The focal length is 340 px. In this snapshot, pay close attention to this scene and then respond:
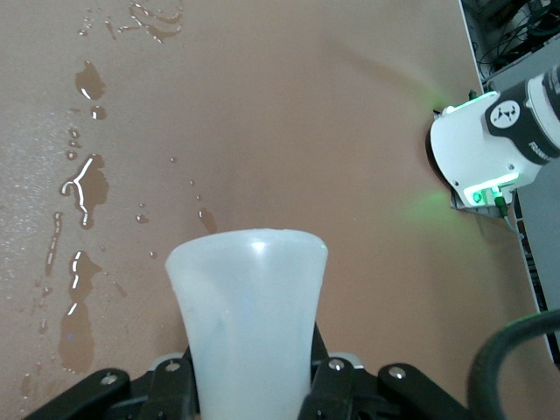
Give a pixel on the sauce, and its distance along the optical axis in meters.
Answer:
(77, 337), 0.244 meters

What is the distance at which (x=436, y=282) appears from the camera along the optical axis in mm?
472

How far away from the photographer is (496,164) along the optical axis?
1.605 ft

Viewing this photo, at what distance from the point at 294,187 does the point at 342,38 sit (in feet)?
0.933

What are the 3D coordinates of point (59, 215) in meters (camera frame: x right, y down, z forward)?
(-0.173, 0.003, 0.261)

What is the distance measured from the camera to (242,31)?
1.370ft

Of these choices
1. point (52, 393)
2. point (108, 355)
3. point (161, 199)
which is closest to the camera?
point (52, 393)

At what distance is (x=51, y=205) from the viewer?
26.0cm

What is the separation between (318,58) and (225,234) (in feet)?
1.384

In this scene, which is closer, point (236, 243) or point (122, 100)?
point (236, 243)

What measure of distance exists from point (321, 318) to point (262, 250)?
0.843 ft

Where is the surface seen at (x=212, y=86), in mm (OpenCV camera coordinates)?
(-77, -137, 370)

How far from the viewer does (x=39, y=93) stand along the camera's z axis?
278 mm

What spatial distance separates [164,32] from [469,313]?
541 millimetres

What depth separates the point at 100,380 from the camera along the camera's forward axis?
0.106m

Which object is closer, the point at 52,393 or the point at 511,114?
the point at 52,393

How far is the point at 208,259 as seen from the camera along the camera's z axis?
0.413ft

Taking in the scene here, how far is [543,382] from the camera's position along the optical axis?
1.759 ft
